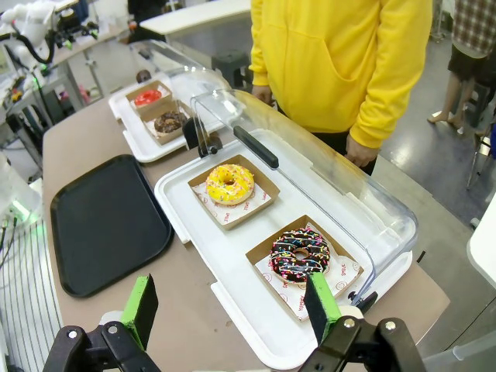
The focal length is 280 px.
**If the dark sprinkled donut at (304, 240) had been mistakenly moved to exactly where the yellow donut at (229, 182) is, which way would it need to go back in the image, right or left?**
right

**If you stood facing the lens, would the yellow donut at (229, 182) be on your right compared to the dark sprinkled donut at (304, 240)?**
yes

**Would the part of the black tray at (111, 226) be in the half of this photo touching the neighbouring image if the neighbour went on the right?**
no

